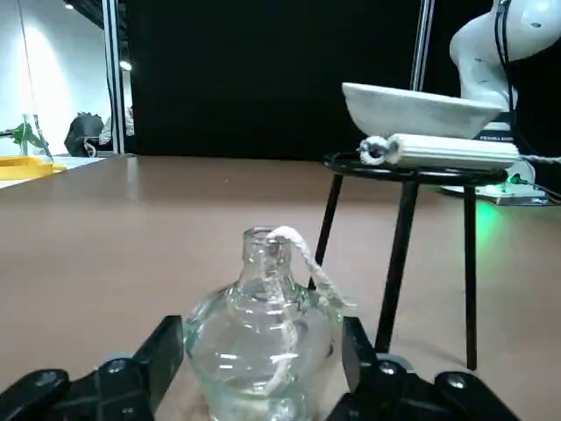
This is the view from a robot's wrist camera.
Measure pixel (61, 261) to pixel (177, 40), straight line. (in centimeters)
Somewhere around 112.8 cm.
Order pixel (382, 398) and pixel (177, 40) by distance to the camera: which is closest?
Pixel (382, 398), I think.
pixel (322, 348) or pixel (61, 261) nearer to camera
That would be pixel (322, 348).
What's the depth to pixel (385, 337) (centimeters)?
It's about 15.1 cm away.
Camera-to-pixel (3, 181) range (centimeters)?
Close to 71.9 cm.
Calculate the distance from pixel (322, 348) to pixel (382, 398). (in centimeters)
It's about 7.0 cm.
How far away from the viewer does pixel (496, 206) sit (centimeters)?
Somewhere near 68.9 cm.
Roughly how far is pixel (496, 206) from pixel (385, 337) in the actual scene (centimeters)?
Estimated: 67.0 cm.
